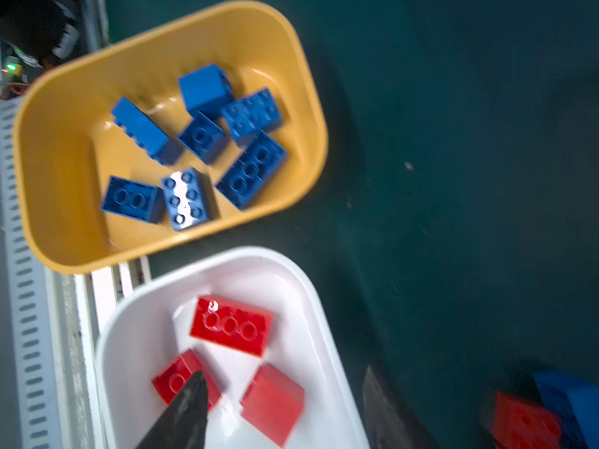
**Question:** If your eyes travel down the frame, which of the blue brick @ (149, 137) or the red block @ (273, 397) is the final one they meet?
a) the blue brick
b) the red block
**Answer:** b)

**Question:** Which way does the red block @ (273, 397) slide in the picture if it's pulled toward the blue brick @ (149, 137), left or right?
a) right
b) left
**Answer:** b)

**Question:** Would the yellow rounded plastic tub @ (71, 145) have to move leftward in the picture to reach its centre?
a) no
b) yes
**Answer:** a)

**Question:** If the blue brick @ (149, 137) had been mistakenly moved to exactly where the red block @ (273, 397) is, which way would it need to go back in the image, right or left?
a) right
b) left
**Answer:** b)

